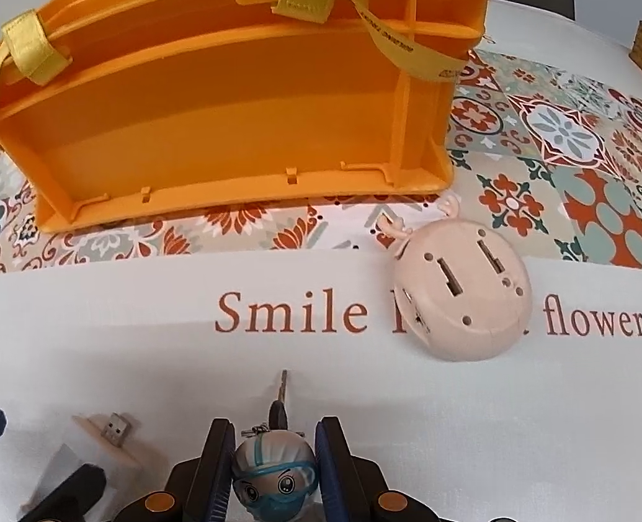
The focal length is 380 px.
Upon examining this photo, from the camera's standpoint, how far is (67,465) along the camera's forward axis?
0.475ft

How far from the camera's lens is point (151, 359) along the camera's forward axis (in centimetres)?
18.5

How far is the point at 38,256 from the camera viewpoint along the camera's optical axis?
9.18 inches

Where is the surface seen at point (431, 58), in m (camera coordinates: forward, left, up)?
(0.142, -0.048, 0.088)

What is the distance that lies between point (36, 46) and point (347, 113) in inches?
6.16

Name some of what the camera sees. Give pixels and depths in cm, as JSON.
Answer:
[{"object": "white tablecloth", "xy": [454, 463], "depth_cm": 15.2}, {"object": "small doll keychain", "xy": [281, 501], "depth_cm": 8.6}]

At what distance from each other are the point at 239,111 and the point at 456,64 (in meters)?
0.11

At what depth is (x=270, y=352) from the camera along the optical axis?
0.19m

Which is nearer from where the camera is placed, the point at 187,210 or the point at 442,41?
the point at 442,41

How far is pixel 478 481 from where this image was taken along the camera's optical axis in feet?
0.48

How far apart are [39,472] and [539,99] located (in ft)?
1.65

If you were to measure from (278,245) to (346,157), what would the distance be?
66 mm

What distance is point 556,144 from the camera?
0.909 ft

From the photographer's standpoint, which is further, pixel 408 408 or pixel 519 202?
pixel 519 202

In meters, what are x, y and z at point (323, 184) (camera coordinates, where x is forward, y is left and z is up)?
(0.225, -0.002, 0.045)

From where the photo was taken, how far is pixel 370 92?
0.18m

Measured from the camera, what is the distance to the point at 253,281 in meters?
0.21

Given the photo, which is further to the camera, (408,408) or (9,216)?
(9,216)
